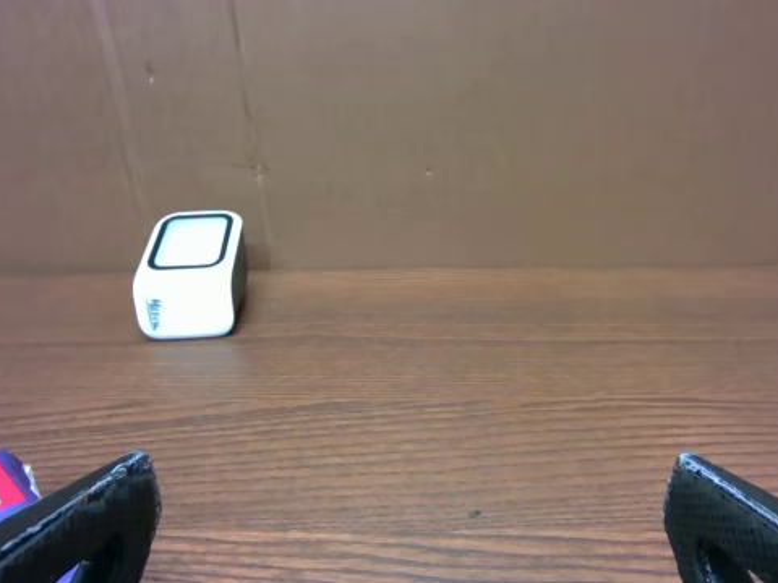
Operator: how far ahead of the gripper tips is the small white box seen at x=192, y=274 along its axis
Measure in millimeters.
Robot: Depth-wise, along the approach, the small white box seen at x=192, y=274 lies in front of the fingers by 373 mm.
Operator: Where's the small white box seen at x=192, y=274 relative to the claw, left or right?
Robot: Measured against the claw, the small white box seen at x=192, y=274 lies left.
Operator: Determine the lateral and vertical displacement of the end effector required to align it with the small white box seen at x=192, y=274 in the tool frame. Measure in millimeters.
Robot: The alignment correction needed for the small white box seen at x=192, y=274 in the gripper's frame is 203 mm to the left and 117 mm down.
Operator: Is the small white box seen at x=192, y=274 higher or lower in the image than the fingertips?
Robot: In the image, the small white box seen at x=192, y=274 appears higher than the fingertips.
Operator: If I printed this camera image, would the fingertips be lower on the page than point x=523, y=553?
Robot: No.
